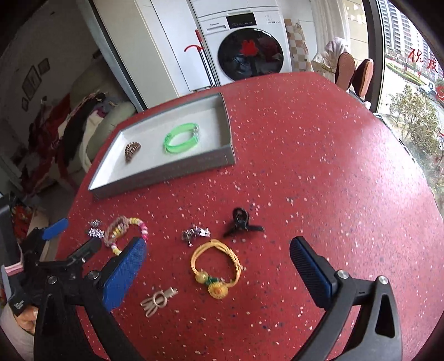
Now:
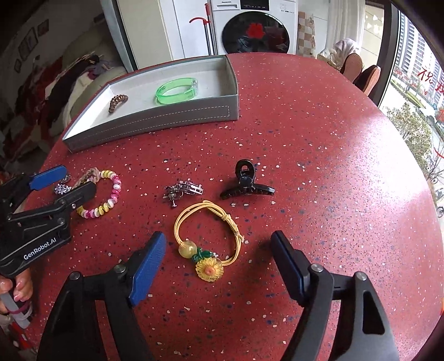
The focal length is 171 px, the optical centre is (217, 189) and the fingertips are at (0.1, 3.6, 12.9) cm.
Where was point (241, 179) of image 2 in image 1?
[237, 223]
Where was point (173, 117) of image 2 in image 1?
[182, 168]
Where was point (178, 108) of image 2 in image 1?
[184, 161]
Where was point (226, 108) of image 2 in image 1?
[224, 156]
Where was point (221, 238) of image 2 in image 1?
[226, 267]
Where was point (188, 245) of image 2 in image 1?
[202, 274]
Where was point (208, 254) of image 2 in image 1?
[216, 279]
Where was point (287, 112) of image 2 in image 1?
[279, 147]
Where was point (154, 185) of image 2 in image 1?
[173, 229]
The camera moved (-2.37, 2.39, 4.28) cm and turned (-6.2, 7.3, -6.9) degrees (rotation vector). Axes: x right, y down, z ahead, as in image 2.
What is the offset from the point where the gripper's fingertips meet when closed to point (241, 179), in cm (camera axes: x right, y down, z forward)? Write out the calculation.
In image 1: (237, 223)
Lens distortion: small
Corrected for the turn = (237, 223) rotated by (6.2, -7.3, 6.9) degrees = (212, 205)
Parallax in x = 212 - 241 = -29 px
Pixels from centre = 212 - 217 = -5 px
Depth = (focal length * move right - pixels from centre * move ahead) / parallax = (171 * (-2.37) - (-5) * 4.28) / (-29) = (-405.27 - (-21.4)) / (-29) = -383.87 / (-29) = 13.2 cm
Right of the camera = (x - centre x) * depth / focal length = (241 - 217) * 13.2 / 171 = 1.9 cm
Down from the camera = (y - centre y) * depth / focal length = (179 - 189) * 13.2 / 171 = -0.8 cm
From the fingertips = (right, down, depth) - fingertips = (1.9, -0.8, 13.2) - (0.1, 3.6, 12.9) = (1.8, -4.4, 0.3) cm
Would the fingertips close on that exact spot? no
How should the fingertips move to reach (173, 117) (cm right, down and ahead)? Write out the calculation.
In image 1: (182, 168)
Lens distortion: too large to triangulate
Estimated depth ≈ 18.7 cm
Right of the camera ≈ -5.2 cm
Down from the camera ≈ -8.7 cm
From the fingertips = (right, down, depth) - fingertips = (-5.2, -8.7, 18.7) - (0.1, 3.6, 12.9) = (-5.3, -12.3, 5.8) cm
Would the fingertips close on that exact spot? no
